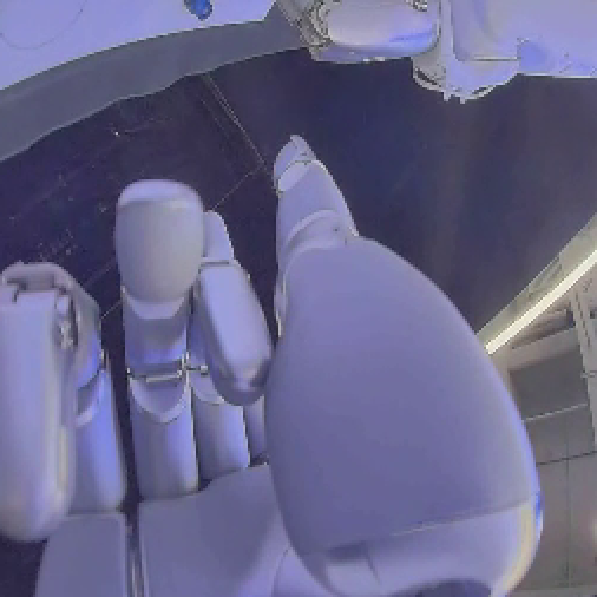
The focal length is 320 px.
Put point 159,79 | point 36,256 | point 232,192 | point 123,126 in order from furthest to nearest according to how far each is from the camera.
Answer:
point 232,192 > point 123,126 > point 36,256 > point 159,79

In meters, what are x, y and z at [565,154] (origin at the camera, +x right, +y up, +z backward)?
(0.810, 0.337, -0.723)

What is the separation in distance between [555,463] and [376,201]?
2507mm

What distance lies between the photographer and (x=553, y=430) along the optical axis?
2.101 meters

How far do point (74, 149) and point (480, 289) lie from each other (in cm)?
131.7

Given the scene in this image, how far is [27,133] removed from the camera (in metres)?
0.202

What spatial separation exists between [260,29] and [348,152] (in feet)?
1.797

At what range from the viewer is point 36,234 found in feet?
1.855

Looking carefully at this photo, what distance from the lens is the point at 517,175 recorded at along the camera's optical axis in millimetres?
807

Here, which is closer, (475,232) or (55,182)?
(55,182)

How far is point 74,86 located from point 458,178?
3.148ft

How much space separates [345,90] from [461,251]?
57.8 centimetres

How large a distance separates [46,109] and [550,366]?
3296 millimetres

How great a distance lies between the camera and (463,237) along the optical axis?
3.200ft

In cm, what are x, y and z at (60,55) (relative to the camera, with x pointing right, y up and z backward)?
(-17.9, 14.2, -17.0)

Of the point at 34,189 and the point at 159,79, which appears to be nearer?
the point at 159,79

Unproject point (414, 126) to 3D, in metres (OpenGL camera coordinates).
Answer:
(0.329, 0.389, -0.817)

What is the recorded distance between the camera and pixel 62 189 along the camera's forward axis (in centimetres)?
60.2

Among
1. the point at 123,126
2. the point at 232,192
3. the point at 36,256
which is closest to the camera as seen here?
the point at 36,256

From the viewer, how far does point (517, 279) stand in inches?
39.77

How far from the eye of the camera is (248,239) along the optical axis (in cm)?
96.9

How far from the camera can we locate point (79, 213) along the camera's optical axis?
2.068 feet

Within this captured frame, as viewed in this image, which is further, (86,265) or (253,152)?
(253,152)
